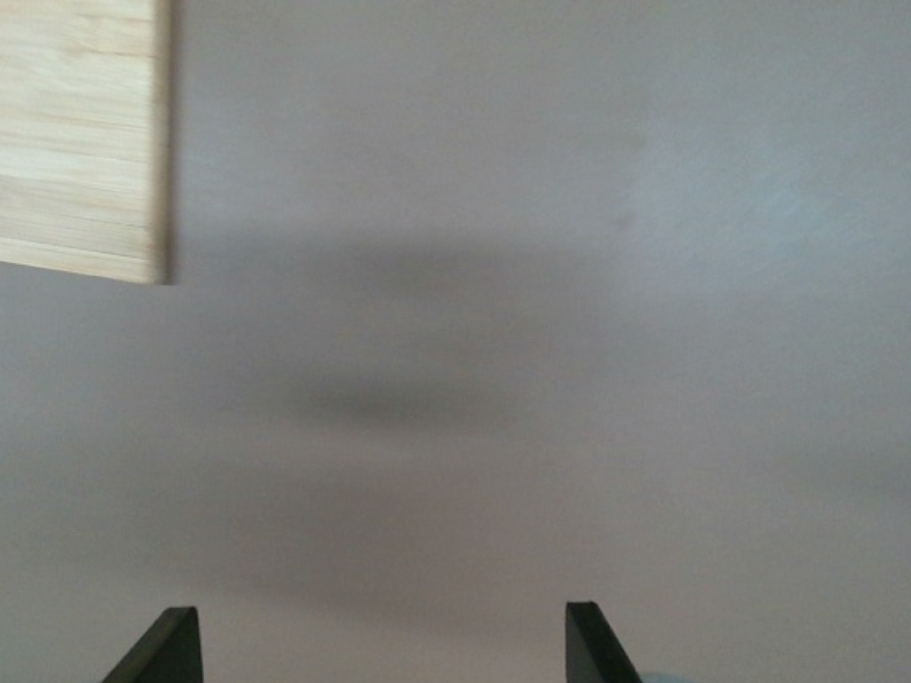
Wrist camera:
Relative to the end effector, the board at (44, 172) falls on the left.
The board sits 44.3 centimetres from the camera.
